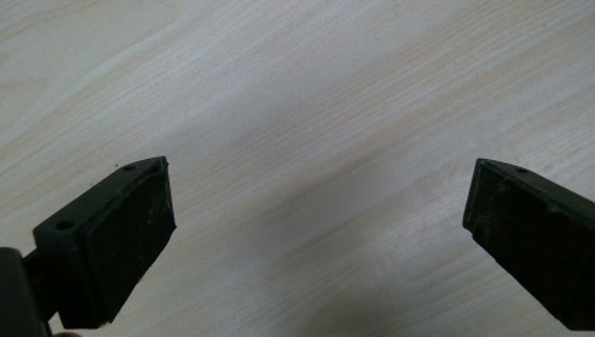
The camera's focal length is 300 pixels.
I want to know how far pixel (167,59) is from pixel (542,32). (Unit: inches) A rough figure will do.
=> Estimated: 7 in.
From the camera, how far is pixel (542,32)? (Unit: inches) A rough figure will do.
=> 5 in.
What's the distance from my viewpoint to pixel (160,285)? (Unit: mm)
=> That's 141 mm.
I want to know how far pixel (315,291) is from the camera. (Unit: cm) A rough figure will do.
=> 14 cm or so.
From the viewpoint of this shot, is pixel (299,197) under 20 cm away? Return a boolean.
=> True
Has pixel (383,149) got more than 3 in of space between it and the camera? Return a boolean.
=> True
